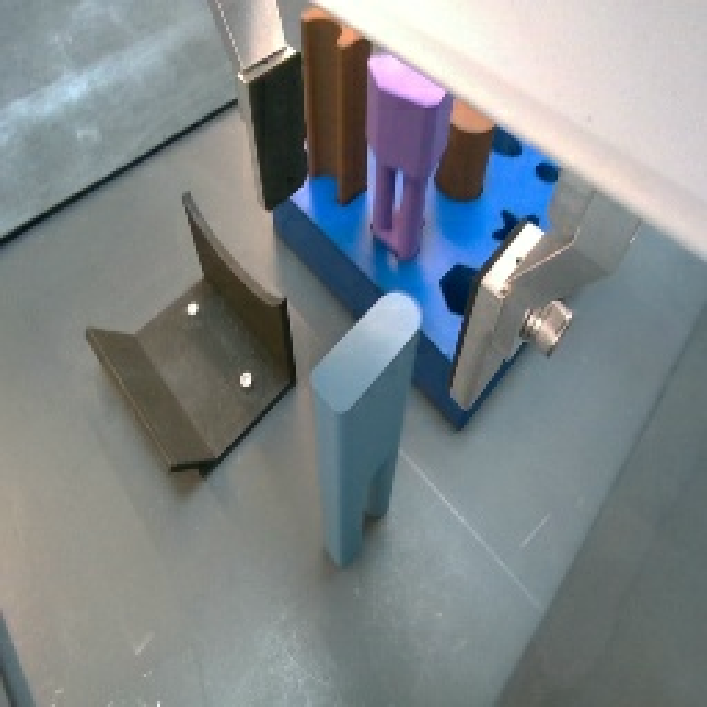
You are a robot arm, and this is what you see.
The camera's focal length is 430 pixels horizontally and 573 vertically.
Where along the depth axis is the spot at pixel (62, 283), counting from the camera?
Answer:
0.394 m
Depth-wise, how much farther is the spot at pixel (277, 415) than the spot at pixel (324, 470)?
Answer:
0.130 m
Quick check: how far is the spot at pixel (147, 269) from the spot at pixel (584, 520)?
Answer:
0.393 m
